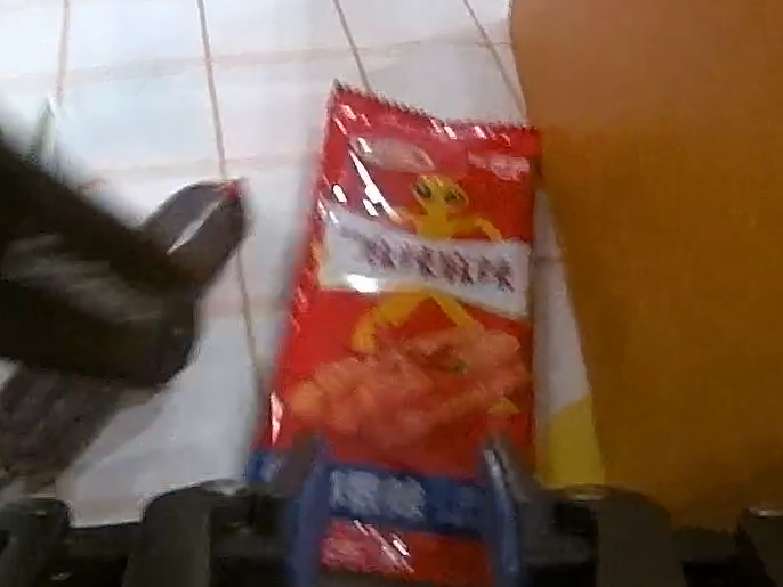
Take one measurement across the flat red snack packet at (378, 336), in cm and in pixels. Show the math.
Physical span ≈ 5.5 cm
Endpoints: (288, 317), (530, 369)
Apparent span = √((530 − 288)² + (369 − 317)²) = 248 px
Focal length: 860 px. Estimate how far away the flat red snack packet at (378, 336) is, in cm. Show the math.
Depth = focal length × physical span / apparent span = 860 × 5.5 / 248 = 19.1 cm
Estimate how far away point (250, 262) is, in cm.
21.1
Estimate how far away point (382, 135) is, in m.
0.230
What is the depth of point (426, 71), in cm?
27.2
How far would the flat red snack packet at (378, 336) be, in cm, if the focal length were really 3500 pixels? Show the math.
Depth = focal length × physical span / apparent span = 3500 × 5.5 / 248 = 77.6 cm
